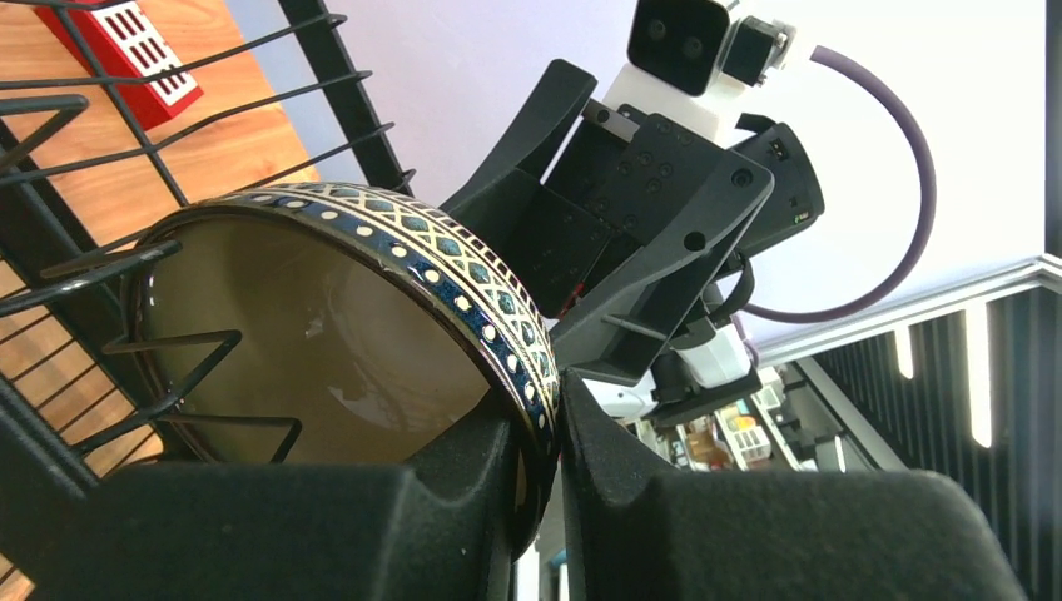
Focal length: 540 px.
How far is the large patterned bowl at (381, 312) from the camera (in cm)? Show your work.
True size ≈ 10.9 cm
Opposite edges: (134, 280), (556, 375)
Size in pixels = √((556 − 134)² + (375 − 280)²) = 433 px
Depth = focal length × true size ÷ size in pixels = 540 × 10.9 ÷ 433 = 13.6 cm
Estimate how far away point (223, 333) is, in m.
0.147
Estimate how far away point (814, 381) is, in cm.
433.2
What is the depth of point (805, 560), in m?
0.031
